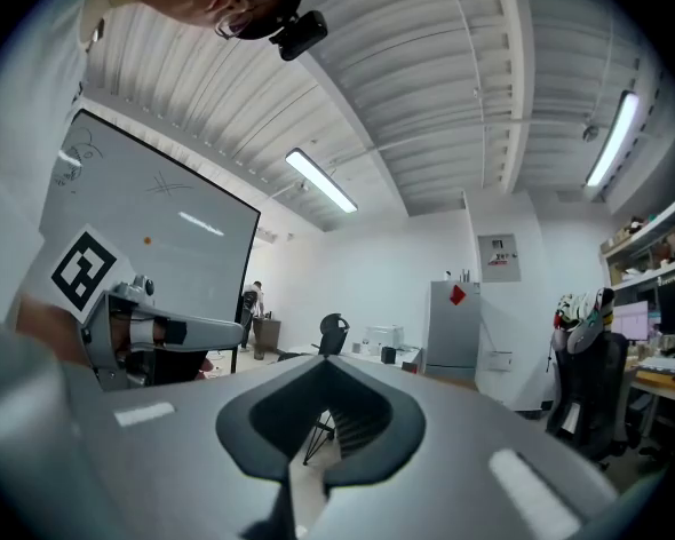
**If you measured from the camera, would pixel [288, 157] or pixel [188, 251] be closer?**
Between pixel [288, 157] and pixel [188, 251], the one that comes first in depth is pixel [188, 251].

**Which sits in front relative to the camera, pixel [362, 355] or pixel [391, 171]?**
Looking at pixel [362, 355] and pixel [391, 171], what sits nearer the lens is pixel [362, 355].

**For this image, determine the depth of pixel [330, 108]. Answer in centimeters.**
The distance from the camera to pixel [330, 108] is 132 cm.

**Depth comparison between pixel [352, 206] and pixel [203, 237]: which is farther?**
Comparing how far pixel [352, 206] and pixel [203, 237] are from the camera, the farther is pixel [352, 206].

